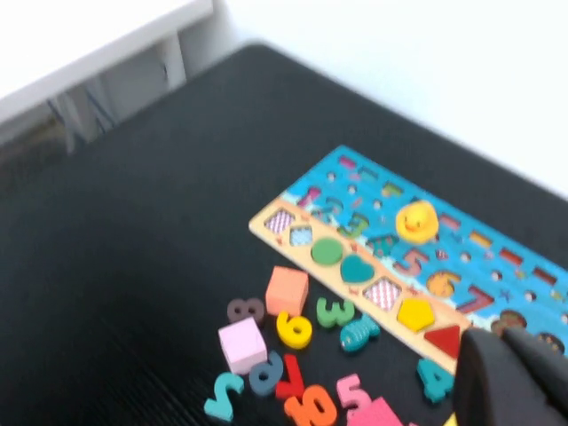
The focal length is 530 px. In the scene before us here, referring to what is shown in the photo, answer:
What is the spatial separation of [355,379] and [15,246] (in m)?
0.403

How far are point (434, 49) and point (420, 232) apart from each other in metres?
0.248

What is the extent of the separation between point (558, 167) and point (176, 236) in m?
0.455

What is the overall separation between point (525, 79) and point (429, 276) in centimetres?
25.4

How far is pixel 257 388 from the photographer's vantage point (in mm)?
480

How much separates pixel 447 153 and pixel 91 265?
451mm

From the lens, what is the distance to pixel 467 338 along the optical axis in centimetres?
10.9

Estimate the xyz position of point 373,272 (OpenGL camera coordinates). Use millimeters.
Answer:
(102, -55, -565)

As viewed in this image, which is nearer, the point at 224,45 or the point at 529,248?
the point at 529,248

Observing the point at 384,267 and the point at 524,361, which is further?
the point at 384,267

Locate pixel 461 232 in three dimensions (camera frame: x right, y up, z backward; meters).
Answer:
(0.204, -0.015, -0.595)

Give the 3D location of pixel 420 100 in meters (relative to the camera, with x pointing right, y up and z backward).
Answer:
(0.196, 0.163, -0.738)

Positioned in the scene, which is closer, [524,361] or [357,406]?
[524,361]

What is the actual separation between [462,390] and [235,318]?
43.1cm

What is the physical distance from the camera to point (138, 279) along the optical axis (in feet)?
1.888

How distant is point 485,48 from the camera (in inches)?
24.63

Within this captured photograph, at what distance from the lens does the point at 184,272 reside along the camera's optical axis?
580 millimetres

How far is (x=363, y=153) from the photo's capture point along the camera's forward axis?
691mm

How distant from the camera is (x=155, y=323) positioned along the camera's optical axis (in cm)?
53.8

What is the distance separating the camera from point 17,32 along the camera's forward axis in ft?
2.815

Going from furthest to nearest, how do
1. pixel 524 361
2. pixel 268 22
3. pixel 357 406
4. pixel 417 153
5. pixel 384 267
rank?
pixel 268 22 > pixel 417 153 > pixel 384 267 > pixel 357 406 > pixel 524 361

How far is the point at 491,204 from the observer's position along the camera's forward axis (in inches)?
24.71

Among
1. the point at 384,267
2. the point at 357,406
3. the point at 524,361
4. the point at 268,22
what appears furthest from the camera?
the point at 268,22
